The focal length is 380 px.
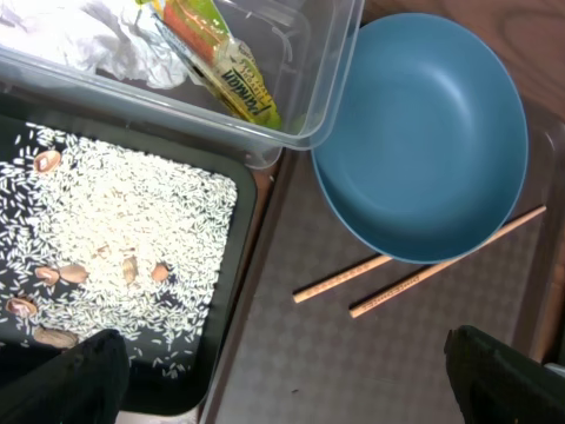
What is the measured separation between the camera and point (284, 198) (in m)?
0.33

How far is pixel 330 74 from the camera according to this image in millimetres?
232

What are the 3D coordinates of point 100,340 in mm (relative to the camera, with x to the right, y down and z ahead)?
(-42, 30, 88)

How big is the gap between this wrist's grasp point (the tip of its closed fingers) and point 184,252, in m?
0.22

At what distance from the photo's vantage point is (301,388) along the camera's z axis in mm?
327

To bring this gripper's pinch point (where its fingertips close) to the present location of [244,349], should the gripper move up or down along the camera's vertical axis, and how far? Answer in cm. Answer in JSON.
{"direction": "down", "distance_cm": 7.9}

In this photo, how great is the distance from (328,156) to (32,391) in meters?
0.29

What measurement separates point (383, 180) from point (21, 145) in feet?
0.95

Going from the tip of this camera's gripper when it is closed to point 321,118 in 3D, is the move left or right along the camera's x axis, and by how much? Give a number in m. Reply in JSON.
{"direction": "right", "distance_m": 0.023}

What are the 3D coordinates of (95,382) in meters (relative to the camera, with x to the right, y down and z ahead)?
(-0.041, 0.038, 0.084)

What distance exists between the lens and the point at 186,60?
11.09 inches

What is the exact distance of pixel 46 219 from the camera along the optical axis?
0.911 ft

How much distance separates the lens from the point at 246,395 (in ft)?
1.03

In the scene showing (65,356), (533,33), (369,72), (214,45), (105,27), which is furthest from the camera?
(533,33)

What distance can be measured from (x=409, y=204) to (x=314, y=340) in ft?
0.49

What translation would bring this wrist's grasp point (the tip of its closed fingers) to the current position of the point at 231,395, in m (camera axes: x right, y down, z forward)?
(-0.041, 0.116, 0.216)

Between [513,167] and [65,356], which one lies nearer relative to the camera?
[65,356]

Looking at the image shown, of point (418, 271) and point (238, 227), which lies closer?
point (238, 227)

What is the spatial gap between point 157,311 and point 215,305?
4.5 centimetres

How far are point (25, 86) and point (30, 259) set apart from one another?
0.12 metres

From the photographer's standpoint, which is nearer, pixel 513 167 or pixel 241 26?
pixel 241 26

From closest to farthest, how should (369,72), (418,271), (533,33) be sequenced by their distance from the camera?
(369,72) < (418,271) < (533,33)

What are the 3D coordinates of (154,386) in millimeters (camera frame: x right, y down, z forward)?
(-97, 133, 290)

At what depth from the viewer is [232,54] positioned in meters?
0.30

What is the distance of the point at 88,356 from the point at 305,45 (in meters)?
0.30

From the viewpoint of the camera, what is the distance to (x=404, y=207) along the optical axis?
13.87 inches

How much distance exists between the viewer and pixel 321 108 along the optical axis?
0.742ft
